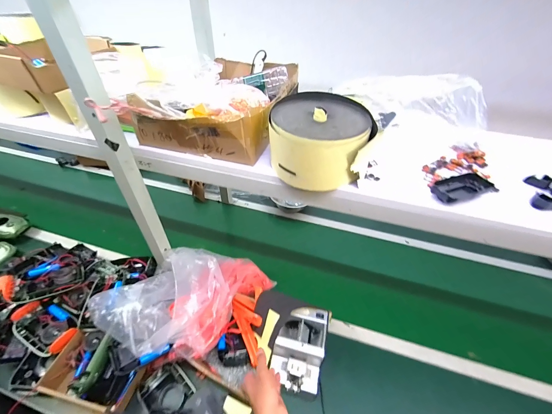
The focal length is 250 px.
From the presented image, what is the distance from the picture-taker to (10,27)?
28.82 inches

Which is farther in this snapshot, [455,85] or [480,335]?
[480,335]

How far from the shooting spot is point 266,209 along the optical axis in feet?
3.788

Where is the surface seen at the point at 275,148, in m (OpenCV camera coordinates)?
(0.000, -0.108, 0.454)

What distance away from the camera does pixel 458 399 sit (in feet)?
2.194

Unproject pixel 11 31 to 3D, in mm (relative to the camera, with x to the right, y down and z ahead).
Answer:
(-803, -532, 745)

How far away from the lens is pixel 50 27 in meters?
0.379

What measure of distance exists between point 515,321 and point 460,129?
2.668 ft

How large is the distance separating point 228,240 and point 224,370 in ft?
1.752

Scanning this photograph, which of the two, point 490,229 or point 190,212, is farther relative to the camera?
point 190,212

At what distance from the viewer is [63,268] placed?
715 mm

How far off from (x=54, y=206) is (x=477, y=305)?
1.836m

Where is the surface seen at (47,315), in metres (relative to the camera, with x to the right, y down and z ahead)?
(-0.632, 0.300, 0.680)

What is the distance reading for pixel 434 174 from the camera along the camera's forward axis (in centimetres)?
50.8

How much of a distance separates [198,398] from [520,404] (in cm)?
83.8

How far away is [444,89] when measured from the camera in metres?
0.558

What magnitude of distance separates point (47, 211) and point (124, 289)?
77.2 centimetres

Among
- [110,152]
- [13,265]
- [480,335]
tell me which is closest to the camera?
[110,152]

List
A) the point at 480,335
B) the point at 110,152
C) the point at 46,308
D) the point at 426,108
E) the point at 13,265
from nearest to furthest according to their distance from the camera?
the point at 110,152 → the point at 426,108 → the point at 46,308 → the point at 13,265 → the point at 480,335

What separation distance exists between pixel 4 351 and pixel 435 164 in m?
1.165

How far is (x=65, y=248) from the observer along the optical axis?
918 millimetres

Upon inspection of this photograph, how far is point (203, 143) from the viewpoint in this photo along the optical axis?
48.9 cm
